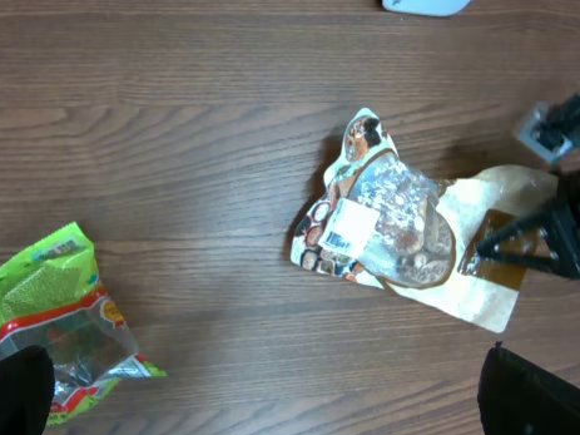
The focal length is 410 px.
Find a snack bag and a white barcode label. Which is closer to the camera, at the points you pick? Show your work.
Snack bag: at (40, 305), depth ≈ 30.8 cm
White barcode label: at (352, 221), depth ≈ 36.3 cm
Comparison: 30.8 < 36.3
Closer to the camera: snack bag
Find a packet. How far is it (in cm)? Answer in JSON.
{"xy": [391, 231], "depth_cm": 36.5}
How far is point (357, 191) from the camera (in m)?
0.358
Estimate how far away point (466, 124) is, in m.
0.425
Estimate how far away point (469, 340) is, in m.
0.415
